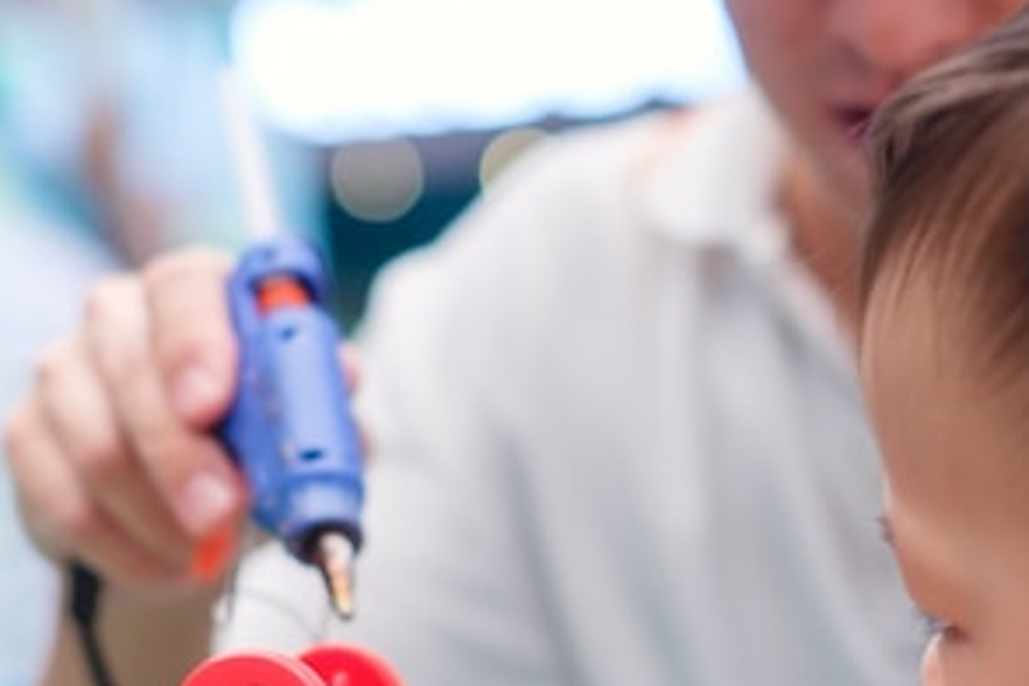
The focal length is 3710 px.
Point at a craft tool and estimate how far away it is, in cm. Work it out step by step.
Position in the image: (288, 386)
Opposite edges: (225, 78), (344, 617)
Size in pixels = √((344 - 225)² + (617 - 78)²) = 552 px
Actual size ≈ 14.2 cm
Depth = focal length × actual size / size in pixels = 3710 × 14.2 / 552 = 95.4 cm
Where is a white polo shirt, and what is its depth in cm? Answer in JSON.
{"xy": [610, 491], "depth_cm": 139.9}
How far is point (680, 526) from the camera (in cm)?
136.9
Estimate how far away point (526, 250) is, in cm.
143.8
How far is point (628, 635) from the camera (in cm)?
139.9
